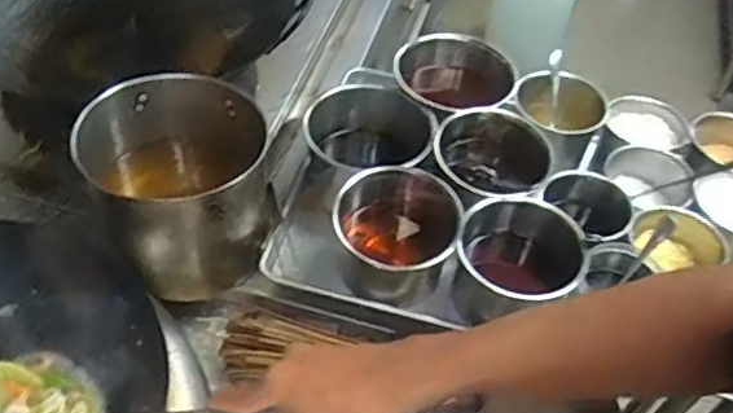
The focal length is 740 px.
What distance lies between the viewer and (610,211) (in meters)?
0.983

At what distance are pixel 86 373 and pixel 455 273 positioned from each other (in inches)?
17.05

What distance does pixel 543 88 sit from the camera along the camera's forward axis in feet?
3.609

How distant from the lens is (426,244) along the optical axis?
0.966 metres

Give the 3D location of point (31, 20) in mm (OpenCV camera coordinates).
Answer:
(-567, -312, 1274)

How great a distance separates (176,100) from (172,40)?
31.1cm

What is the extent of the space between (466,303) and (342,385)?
15.83 inches

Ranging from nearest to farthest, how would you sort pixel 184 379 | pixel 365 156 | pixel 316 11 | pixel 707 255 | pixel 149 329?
pixel 149 329 < pixel 184 379 < pixel 707 255 < pixel 365 156 < pixel 316 11

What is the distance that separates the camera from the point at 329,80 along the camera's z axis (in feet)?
4.706

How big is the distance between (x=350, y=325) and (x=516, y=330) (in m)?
0.503

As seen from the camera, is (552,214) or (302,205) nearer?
(552,214)

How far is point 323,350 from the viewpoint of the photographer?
1.684 feet

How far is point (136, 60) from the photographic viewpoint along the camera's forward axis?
1250 mm

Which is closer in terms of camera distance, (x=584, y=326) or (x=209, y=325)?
(x=584, y=326)

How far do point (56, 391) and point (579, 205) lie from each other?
0.683 meters

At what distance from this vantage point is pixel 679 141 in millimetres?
1092

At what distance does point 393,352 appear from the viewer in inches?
19.94

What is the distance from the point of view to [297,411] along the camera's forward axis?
509mm

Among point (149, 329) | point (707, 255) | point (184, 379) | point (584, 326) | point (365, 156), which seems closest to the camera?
point (584, 326)

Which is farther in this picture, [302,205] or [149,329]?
[302,205]

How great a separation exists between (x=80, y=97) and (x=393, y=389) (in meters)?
0.951

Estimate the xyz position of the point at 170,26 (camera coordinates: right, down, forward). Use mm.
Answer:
(-323, -292, 1239)

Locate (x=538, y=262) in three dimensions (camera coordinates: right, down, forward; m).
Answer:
(0.211, 0.070, 0.913)
